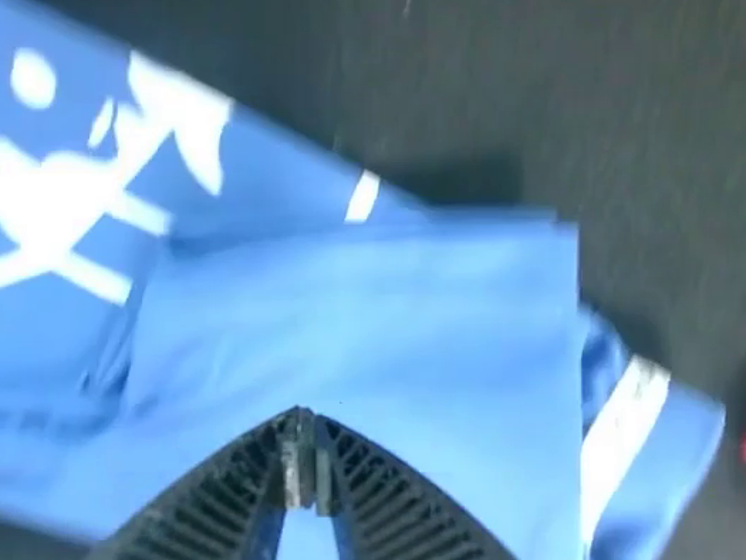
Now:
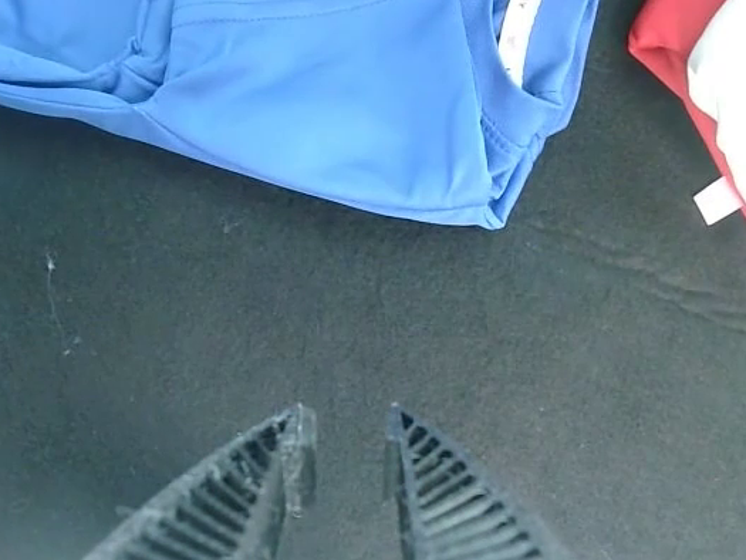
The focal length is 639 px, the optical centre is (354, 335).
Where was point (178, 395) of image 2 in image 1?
out of view
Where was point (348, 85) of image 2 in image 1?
hidden
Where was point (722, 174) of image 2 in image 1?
out of view
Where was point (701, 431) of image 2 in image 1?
out of view
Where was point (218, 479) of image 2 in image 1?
on the gripper
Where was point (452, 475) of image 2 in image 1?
on the gripper
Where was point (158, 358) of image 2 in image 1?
out of view
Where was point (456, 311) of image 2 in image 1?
out of view
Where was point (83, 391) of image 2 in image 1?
out of view
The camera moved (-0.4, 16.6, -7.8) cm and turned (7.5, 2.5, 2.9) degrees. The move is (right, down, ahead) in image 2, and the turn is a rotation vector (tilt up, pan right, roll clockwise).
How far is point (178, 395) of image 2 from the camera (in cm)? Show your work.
Same point in image 1: out of view, so can't triangulate
Estimated depth ≈ 26.7 cm
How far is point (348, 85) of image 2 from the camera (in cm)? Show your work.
Same point in image 1: hidden, so can't triangulate
Estimated depth ≈ 26.2 cm
